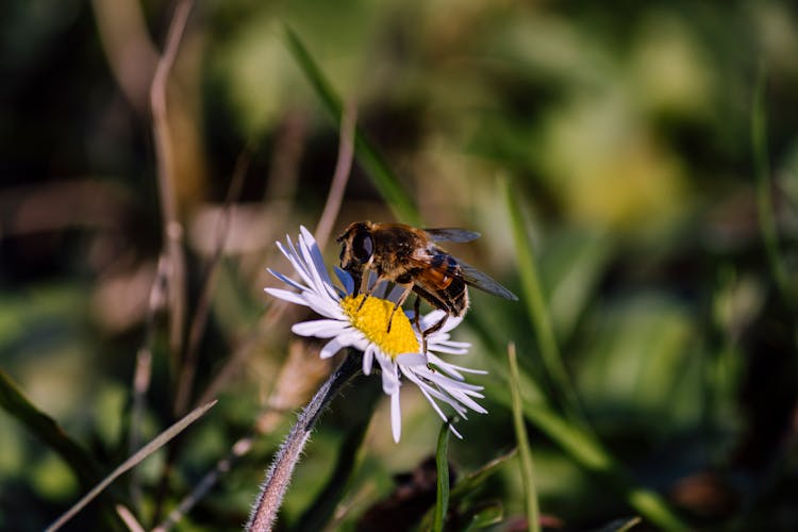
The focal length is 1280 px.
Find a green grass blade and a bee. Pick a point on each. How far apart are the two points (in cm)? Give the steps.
Green grass blade: pixel (539, 305), depth: about 11.3 cm
Bee: pixel (414, 266), depth: about 8.8 cm
Difference across the image: about 1.2 cm
Depth difference = 11.3 - 8.8 = 2.5 cm
Total distance = sqrt(difference across the image^2 + depth difference^2) = sqrt(1.2^2 + 2.5^2) = 2.8 cm
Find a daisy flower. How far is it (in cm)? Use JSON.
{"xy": [378, 335], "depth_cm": 8.4}
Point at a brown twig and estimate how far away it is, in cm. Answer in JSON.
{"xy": [209, 289], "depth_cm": 10.6}
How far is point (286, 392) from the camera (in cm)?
10.4
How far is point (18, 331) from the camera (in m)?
0.144
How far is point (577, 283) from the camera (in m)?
0.148
